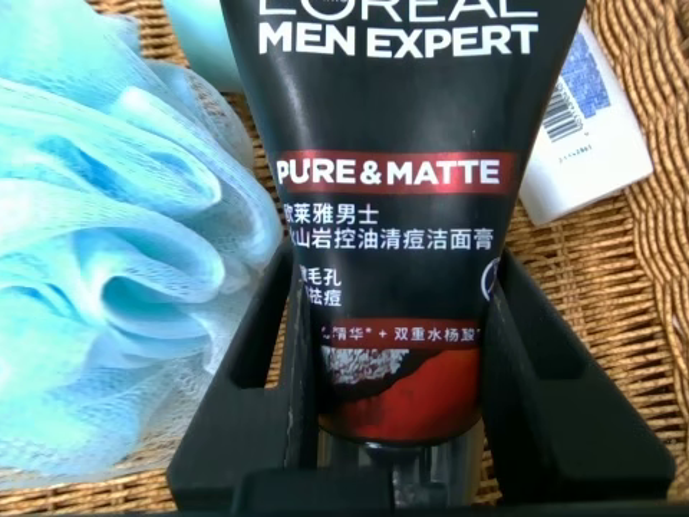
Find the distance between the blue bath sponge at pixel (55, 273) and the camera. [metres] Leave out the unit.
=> 0.10
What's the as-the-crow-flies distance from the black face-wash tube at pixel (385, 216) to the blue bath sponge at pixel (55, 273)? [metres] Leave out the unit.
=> 0.07
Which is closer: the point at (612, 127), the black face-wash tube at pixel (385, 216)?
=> black face-wash tube at pixel (385, 216)
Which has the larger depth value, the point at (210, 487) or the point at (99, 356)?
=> point at (99, 356)
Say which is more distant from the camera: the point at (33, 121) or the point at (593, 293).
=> point at (593, 293)
